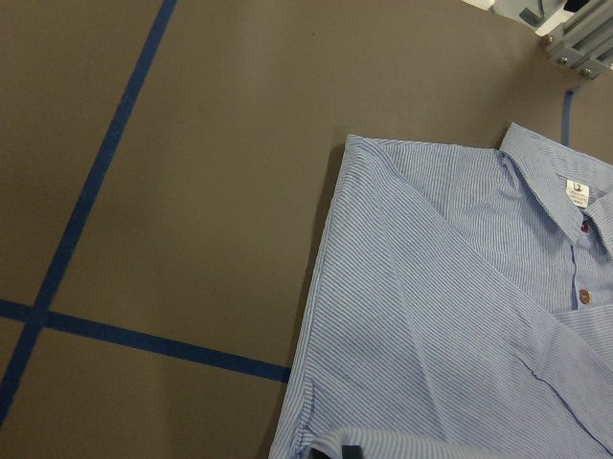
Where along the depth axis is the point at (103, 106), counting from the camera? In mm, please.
319 mm

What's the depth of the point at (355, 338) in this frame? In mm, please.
322 mm

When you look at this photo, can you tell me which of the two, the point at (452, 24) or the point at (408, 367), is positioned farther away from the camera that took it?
the point at (452, 24)

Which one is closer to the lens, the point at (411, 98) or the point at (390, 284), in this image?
the point at (390, 284)

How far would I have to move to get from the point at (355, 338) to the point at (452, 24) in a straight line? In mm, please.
335 mm

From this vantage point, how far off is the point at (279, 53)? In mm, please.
377 mm

